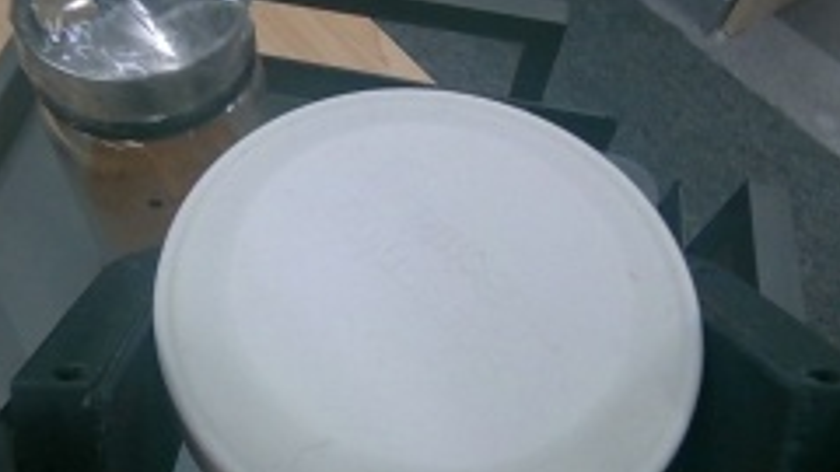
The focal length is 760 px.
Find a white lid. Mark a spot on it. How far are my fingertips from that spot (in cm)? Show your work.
Where the fingertips would meet: pixel (398, 289), depth ≈ 11.2 cm
White lid: pixel (428, 312), depth ≈ 8.6 cm
Ahead = object depth − fingertip depth = 8.6 − 11.2 = -2.6 cm
Right of the fingertips ≈ 0.1 cm
Down from the fingertips ≈ 0.1 cm
Distance = √(ahead² + right² + down²) = √((-2.6)² + 0.1² + 0.1²) = 2.6 cm
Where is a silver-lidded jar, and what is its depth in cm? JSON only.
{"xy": [131, 5], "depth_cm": 18.6}
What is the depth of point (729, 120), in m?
1.561
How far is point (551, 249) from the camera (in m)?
0.092
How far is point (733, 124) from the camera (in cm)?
155.7
